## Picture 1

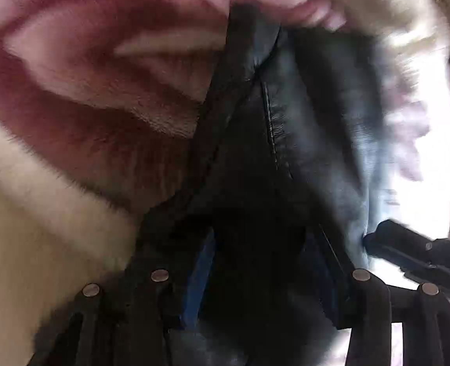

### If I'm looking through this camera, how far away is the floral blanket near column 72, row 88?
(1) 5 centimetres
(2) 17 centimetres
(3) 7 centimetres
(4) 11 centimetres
(4) 11 centimetres

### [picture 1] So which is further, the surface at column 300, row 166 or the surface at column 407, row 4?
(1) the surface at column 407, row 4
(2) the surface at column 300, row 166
(1) the surface at column 407, row 4

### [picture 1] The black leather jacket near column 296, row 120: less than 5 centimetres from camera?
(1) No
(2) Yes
(1) No

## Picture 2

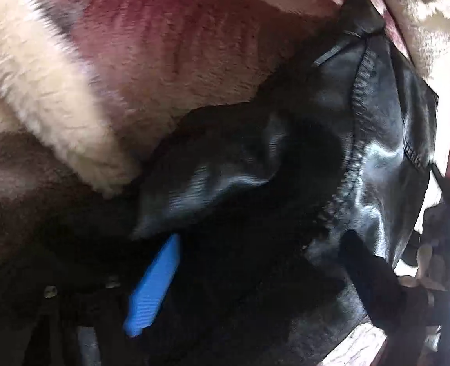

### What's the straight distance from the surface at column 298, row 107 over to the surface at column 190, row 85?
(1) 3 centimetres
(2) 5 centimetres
(2) 5 centimetres

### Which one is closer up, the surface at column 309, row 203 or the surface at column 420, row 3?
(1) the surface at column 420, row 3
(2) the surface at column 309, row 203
(2) the surface at column 309, row 203

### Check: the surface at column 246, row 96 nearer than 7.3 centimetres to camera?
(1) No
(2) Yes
(1) No

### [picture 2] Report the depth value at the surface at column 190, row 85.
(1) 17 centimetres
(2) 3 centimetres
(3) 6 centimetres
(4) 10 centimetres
(4) 10 centimetres

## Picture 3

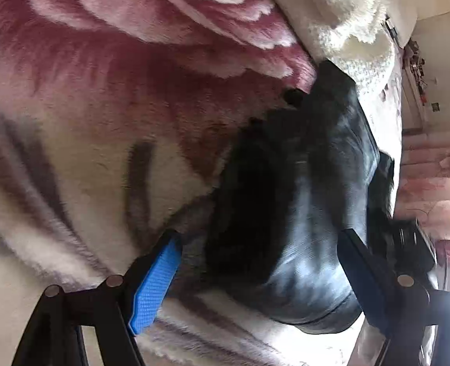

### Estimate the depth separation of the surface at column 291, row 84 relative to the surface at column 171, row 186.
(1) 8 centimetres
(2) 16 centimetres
(1) 8 centimetres

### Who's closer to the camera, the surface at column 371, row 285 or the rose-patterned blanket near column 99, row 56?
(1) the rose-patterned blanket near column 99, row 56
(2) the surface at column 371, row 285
(2) the surface at column 371, row 285

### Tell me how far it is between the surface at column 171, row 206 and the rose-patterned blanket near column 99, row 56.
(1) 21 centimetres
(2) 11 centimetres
(2) 11 centimetres

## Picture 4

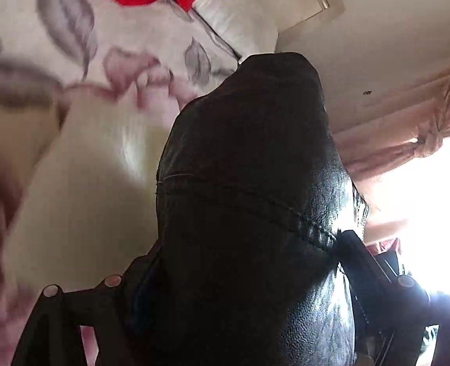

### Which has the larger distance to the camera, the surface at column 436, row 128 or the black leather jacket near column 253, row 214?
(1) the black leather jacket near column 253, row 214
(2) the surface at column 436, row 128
(2) the surface at column 436, row 128

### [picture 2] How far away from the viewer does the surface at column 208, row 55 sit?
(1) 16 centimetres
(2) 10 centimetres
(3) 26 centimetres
(2) 10 centimetres

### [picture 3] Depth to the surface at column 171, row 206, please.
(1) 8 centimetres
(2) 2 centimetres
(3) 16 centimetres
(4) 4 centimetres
(3) 16 centimetres

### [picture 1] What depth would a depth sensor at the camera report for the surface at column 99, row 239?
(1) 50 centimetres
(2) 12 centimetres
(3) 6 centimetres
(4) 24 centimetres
(2) 12 centimetres

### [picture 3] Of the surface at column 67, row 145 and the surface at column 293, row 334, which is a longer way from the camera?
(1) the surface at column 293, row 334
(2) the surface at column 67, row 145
(1) the surface at column 293, row 334

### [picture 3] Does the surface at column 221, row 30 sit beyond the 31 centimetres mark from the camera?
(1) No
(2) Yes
(1) No

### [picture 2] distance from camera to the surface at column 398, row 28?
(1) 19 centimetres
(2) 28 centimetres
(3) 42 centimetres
(1) 19 centimetres

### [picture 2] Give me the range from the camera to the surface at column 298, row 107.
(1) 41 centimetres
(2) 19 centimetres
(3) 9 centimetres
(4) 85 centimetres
(3) 9 centimetres

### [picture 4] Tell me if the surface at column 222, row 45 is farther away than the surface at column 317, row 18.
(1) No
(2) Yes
(1) No

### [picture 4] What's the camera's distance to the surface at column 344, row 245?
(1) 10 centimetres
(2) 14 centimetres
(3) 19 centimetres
(1) 10 centimetres

